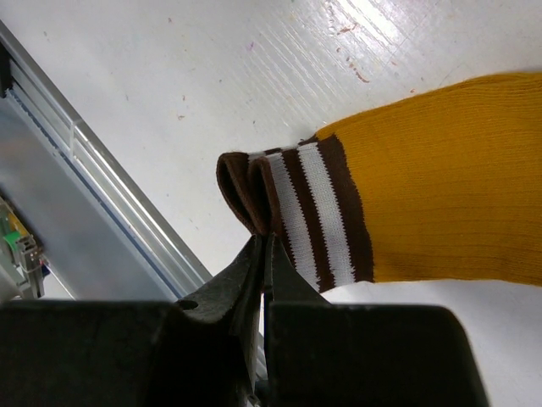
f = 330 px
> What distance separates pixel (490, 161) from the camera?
11.5 centimetres
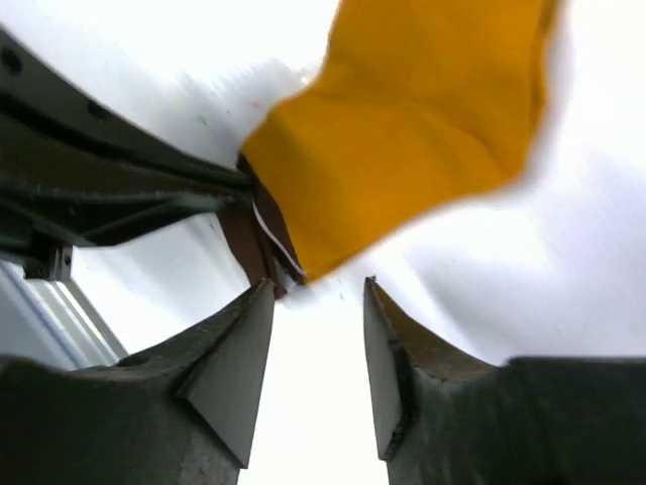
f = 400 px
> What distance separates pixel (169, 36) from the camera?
21.7 centimetres
